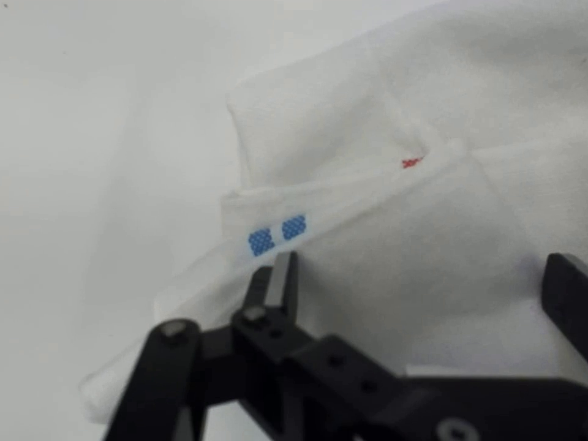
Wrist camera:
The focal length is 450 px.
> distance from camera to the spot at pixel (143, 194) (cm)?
24.4
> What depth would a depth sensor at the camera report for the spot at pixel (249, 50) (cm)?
20.9
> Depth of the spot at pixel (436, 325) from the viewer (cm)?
16.3
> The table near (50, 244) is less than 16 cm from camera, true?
no
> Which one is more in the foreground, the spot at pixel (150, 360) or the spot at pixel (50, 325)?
spot at pixel (150, 360)
